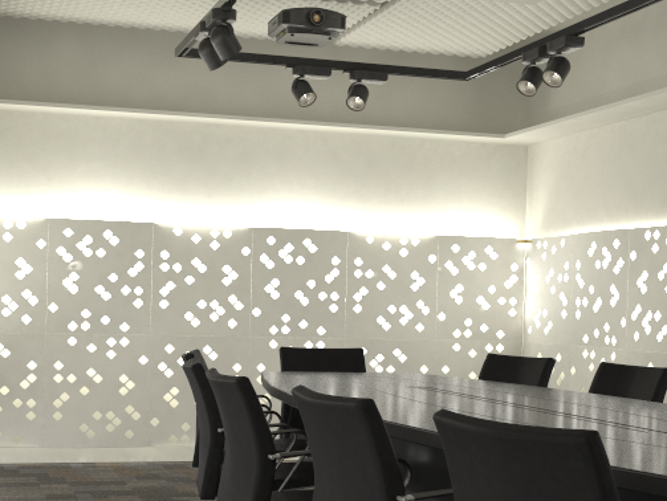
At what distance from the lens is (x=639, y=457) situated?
2413 mm

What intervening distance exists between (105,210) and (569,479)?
520cm

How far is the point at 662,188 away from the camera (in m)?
6.27

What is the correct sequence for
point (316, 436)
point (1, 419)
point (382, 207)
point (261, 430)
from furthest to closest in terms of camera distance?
1. point (382, 207)
2. point (1, 419)
3. point (261, 430)
4. point (316, 436)

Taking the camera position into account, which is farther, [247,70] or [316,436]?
[247,70]

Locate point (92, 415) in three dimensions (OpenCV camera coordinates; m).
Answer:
(-1.38, 0.94, 6.63)

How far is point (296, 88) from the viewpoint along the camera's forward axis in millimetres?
5509

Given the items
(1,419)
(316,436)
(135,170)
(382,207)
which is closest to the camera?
(316,436)

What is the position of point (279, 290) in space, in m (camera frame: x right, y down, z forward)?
(-0.33, 0.24, 7.02)

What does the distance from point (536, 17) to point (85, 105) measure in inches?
98.5

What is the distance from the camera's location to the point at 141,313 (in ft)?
22.2

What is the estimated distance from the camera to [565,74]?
4.91 metres

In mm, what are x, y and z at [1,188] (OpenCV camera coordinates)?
(-1892, -352, 6677)

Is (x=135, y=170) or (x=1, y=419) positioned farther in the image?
(x=135, y=170)

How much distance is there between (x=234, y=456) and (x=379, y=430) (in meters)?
0.91

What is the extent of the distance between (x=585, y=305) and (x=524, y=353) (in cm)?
68

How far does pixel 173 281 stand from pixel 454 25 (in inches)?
84.1

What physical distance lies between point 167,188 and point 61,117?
73 centimetres

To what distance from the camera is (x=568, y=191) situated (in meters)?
7.20

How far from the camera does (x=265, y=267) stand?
23.0ft

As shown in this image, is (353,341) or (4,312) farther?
(353,341)

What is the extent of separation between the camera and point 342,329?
714cm

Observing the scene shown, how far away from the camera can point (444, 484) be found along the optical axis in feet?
11.0
